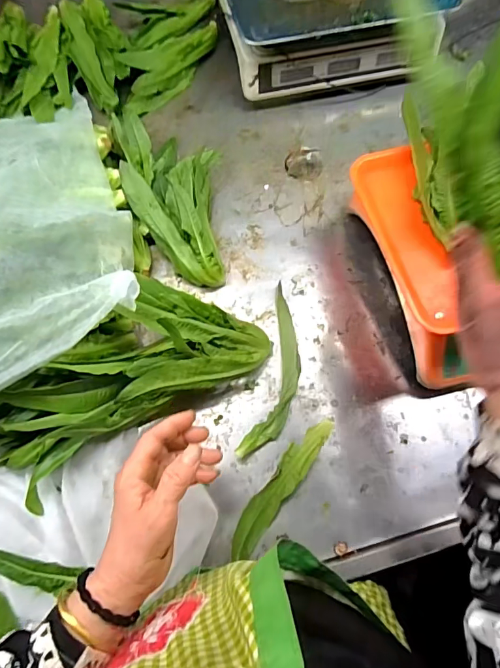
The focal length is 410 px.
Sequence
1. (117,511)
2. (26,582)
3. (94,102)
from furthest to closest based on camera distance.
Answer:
(94,102), (26,582), (117,511)

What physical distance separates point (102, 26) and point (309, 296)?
0.56 metres

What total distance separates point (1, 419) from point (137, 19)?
0.68 meters

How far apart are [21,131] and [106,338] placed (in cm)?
29.3

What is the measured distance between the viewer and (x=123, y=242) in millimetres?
479

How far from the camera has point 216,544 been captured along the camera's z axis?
477 millimetres

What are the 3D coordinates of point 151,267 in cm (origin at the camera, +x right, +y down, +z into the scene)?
(-13.7, -9.2, 57.4)

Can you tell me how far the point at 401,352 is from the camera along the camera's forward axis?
1.796ft

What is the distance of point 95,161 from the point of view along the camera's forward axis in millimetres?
526

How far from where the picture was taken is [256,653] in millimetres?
219

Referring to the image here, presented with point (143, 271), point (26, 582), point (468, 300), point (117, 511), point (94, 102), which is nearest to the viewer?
point (468, 300)

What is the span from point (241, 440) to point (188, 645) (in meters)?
0.25

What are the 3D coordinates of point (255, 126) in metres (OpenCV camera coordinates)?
(0.009, -0.329, 0.652)

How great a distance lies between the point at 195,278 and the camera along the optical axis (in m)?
0.54

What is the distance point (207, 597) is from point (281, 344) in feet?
1.01

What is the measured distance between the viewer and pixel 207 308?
47.4 centimetres

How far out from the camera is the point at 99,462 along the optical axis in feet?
1.64

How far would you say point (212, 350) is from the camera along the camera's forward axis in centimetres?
48.6

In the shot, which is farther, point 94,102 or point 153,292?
point 94,102

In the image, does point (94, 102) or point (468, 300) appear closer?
point (468, 300)

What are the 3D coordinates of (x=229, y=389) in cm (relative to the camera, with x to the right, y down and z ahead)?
(-2.7, 7.2, 53.0)

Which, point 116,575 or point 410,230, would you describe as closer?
point 116,575

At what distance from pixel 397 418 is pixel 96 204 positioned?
46.4cm
